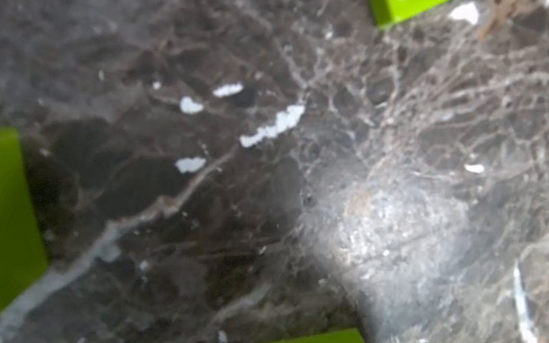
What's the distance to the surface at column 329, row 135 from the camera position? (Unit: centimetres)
Around 8.8cm.
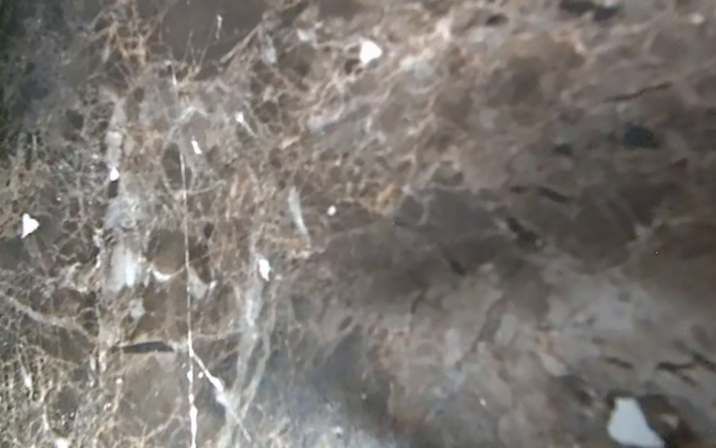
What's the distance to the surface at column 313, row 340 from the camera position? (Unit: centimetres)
Around 12.1cm.
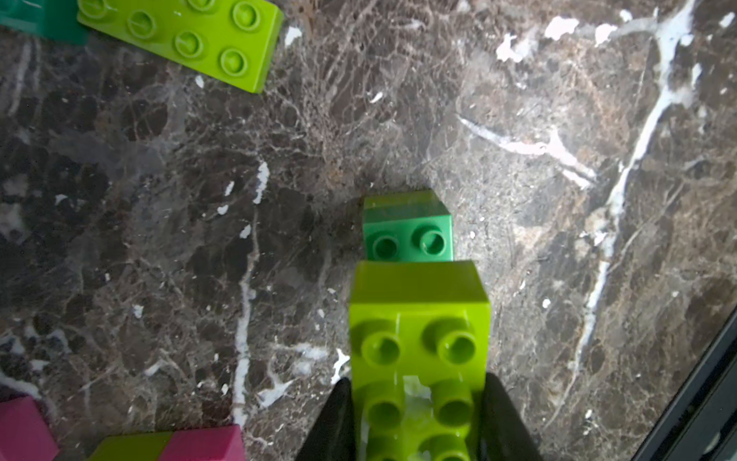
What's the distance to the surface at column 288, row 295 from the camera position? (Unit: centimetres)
Around 17.1cm.
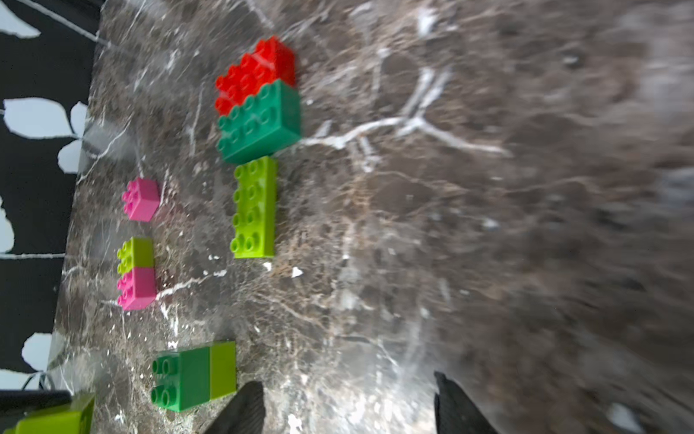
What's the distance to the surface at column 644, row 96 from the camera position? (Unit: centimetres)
Around 9.5cm.
